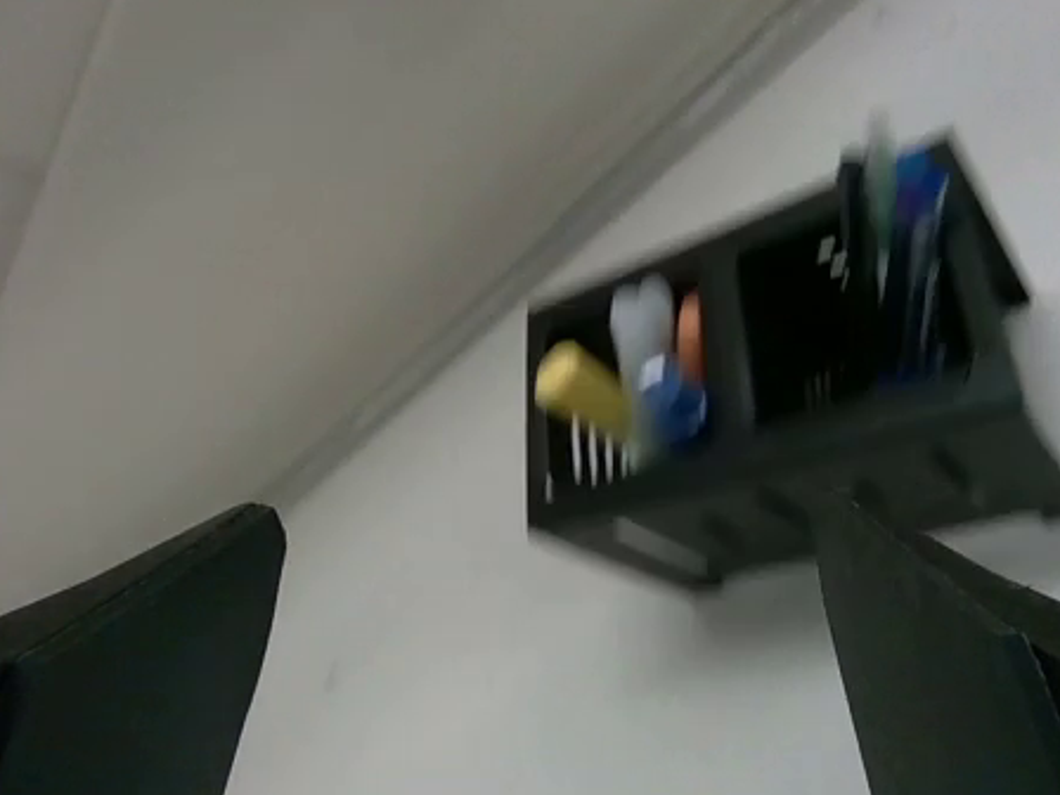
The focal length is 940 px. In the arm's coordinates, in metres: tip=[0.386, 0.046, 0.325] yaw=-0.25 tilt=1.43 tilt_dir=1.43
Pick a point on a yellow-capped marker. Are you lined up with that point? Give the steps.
Yellow-capped marker: pixel (580, 384)
Where the gripper would land if lowered vertically: (1036, 754)
Offset right in the picture ≈ -0.106 m
Offset up in the picture ≈ 0.134 m
Picture right, in the arm's axes = (cos(yaw), sin(yaw)) = (cos(-0.25), sin(-0.25)) = (0.969, -0.247)
Picture up, in the arm's axes = (-sin(yaw), cos(yaw)) = (0.247, 0.969)
Move = offset right × picture right + offset up × picture up = -0.106 × (0.969, -0.247) + 0.134 × (0.247, 0.969) = (-0.070, 0.156) m
New position = tip + move = (0.386, 0.046) + (-0.070, 0.156) = (0.316, 0.202) m
Length of the move = √((-0.070)² + 0.156²) = 0.171 m
Lined up (within 0.02 m)? 0.171 ≥ 0.02, so no
